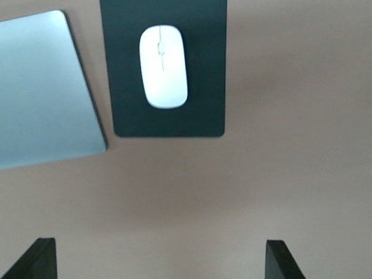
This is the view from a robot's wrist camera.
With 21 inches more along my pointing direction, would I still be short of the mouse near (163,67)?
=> No.
